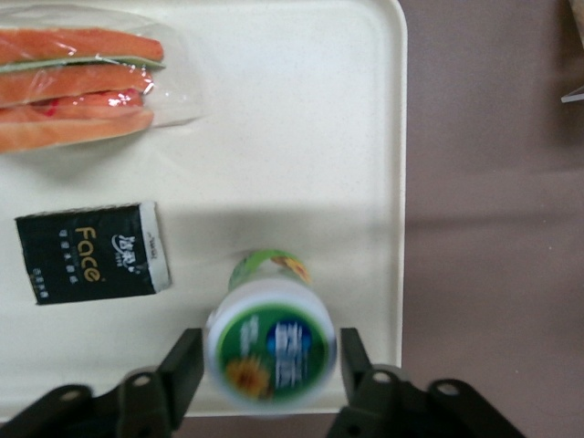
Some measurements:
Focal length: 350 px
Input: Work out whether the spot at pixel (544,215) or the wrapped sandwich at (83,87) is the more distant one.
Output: spot at pixel (544,215)
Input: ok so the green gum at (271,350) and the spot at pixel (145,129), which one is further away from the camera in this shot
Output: spot at pixel (145,129)
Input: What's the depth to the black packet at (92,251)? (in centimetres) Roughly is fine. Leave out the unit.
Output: 20
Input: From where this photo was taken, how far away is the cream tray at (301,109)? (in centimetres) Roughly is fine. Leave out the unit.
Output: 21
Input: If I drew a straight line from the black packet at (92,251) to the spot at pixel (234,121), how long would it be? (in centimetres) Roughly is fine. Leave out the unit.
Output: 11
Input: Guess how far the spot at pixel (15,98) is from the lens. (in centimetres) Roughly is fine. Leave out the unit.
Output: 14
